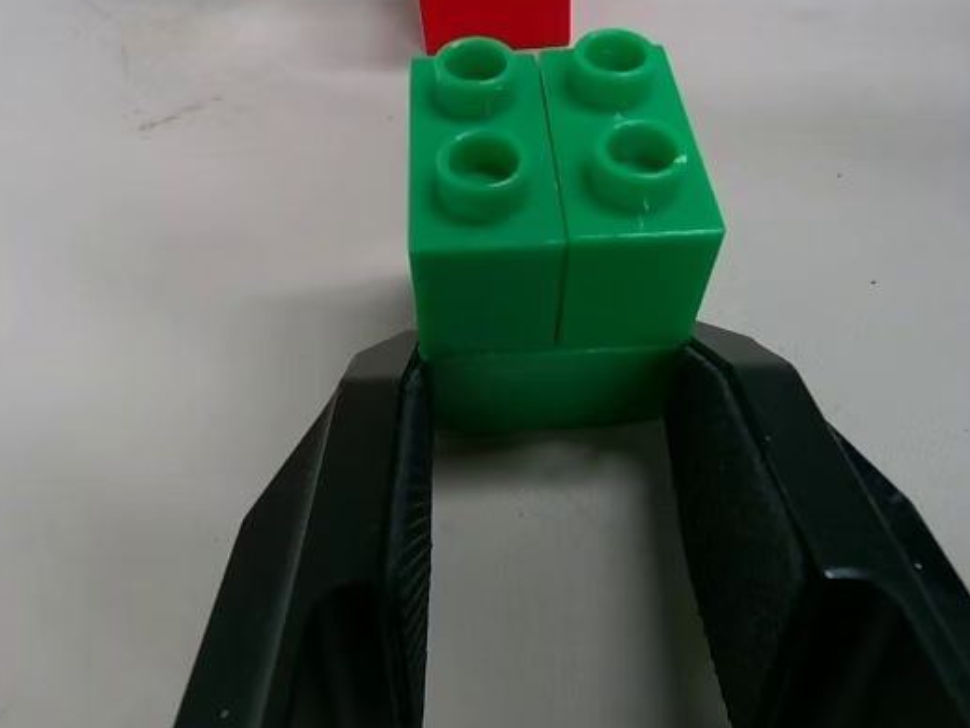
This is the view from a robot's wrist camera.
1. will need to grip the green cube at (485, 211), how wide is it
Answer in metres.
0.017
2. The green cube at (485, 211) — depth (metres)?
0.079
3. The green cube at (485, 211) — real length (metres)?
0.040
